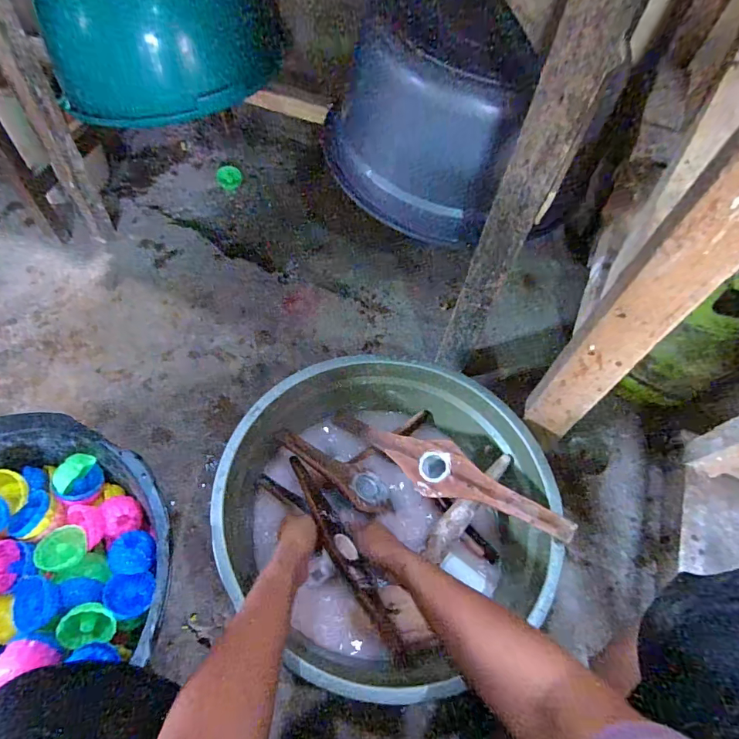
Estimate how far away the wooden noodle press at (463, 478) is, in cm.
59.6
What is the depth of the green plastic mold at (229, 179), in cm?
111.7
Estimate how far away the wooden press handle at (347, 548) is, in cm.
56.8
